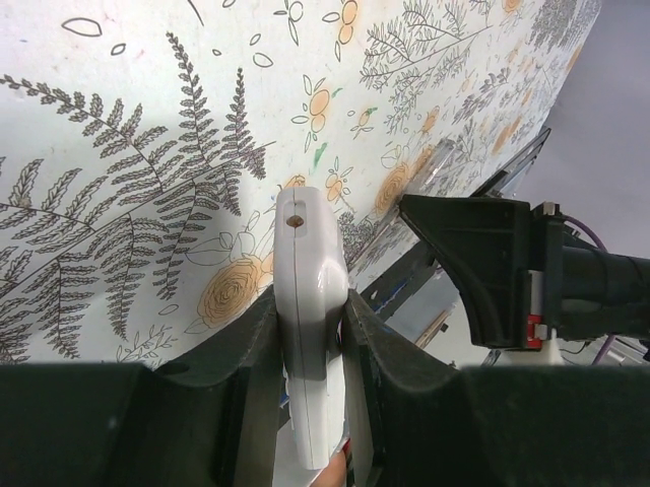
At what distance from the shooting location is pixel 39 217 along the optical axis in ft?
0.350

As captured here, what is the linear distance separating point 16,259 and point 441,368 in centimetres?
11.2

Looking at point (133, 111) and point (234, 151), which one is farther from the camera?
point (234, 151)

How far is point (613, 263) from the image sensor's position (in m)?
0.260

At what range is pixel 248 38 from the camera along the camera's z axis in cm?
12.8

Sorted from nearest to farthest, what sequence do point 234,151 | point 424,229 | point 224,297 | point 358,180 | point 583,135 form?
1. point 234,151
2. point 224,297
3. point 358,180
4. point 424,229
5. point 583,135

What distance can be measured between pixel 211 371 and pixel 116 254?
80 mm

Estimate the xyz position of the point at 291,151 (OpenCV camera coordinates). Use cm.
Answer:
(-1.1, -4.2, 17.7)

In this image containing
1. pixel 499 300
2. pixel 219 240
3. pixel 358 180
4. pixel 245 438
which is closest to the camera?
pixel 245 438

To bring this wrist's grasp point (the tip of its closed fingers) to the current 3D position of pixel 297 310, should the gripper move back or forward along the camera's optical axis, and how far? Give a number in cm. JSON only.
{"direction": "back", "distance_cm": 4.0}

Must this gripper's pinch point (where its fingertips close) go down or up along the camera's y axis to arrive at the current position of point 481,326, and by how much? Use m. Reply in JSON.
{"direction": "down", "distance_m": 0.037}

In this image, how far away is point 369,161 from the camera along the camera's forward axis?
239mm

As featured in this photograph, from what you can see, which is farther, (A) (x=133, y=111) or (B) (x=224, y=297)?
(B) (x=224, y=297)

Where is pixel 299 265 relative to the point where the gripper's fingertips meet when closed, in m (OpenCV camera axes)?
(-0.003, -0.013, -0.043)

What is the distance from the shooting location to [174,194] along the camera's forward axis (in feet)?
0.452

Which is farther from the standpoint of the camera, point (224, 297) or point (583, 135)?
point (583, 135)

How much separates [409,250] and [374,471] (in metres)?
0.349

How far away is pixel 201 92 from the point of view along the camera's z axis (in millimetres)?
125

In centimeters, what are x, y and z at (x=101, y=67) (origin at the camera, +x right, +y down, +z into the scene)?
(-5.4, -4.5, 9.9)

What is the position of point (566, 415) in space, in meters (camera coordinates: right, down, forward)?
(0.020, 0.013, 0.031)

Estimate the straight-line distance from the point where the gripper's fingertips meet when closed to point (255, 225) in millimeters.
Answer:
52

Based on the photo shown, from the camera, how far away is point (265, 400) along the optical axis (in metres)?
0.094

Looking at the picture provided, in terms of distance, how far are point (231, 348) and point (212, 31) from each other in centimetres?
9.2

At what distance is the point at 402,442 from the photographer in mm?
56

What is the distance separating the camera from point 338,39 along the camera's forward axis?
16.2 cm

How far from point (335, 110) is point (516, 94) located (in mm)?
327
